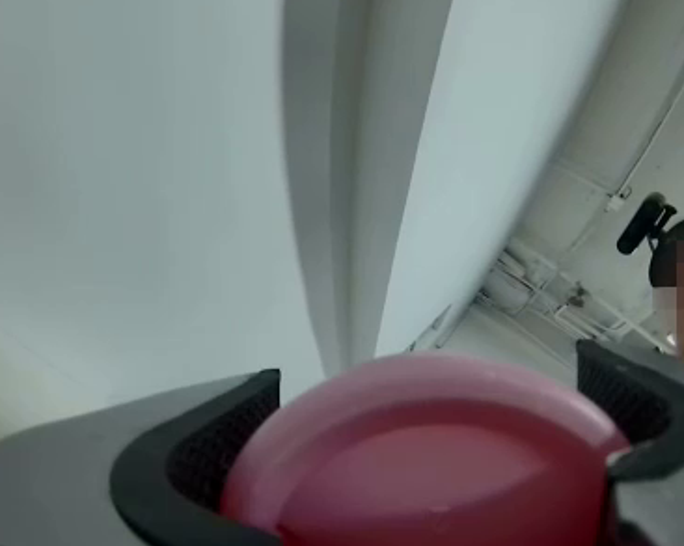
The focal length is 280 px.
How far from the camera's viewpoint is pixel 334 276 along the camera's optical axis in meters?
0.904

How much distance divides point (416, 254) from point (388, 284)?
111mm

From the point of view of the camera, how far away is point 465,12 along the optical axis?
25.1 cm

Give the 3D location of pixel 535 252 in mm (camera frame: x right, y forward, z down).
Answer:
(1575, 1954, -116)

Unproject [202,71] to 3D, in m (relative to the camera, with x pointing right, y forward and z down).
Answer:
(-0.199, 0.310, -0.244)

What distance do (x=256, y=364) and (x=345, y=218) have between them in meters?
0.552

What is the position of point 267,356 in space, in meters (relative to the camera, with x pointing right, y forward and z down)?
(-0.244, 0.951, 0.271)

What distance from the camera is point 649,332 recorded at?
1503 millimetres

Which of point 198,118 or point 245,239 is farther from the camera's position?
point 245,239

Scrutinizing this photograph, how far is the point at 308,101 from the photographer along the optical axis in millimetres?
432

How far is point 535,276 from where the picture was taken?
208.5 centimetres

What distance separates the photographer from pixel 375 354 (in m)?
1.179

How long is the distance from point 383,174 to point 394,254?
19.3 centimetres

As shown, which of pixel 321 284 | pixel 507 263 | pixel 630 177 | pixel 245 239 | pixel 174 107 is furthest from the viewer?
pixel 507 263

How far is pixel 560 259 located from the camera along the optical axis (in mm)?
1828

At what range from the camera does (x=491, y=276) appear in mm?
2525

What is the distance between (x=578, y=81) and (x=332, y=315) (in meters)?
1.481

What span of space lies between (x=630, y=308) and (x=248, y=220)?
2834 millimetres

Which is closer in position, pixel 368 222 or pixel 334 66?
pixel 334 66

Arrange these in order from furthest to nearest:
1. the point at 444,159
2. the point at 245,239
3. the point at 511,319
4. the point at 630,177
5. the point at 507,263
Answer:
the point at 511,319 > the point at 507,263 > the point at 630,177 > the point at 245,239 > the point at 444,159

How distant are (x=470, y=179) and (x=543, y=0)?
468 millimetres

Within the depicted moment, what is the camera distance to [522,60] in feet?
1.348

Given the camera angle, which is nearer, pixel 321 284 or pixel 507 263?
pixel 321 284
